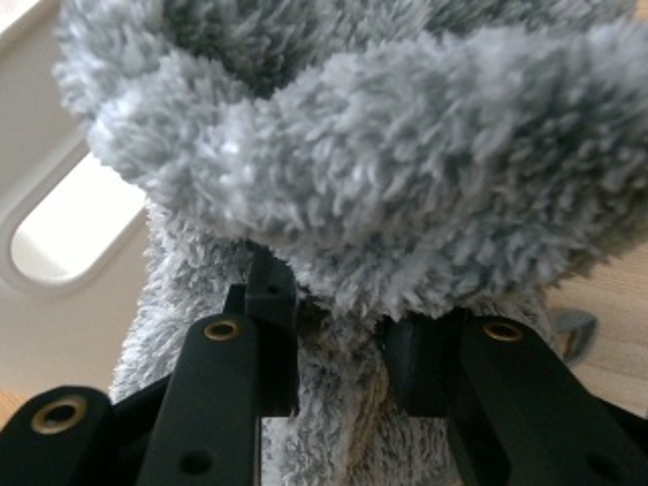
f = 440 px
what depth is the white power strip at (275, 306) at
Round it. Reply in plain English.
I can't find the white power strip in this picture.
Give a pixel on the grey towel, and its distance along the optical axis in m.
(391, 160), 0.06 meters
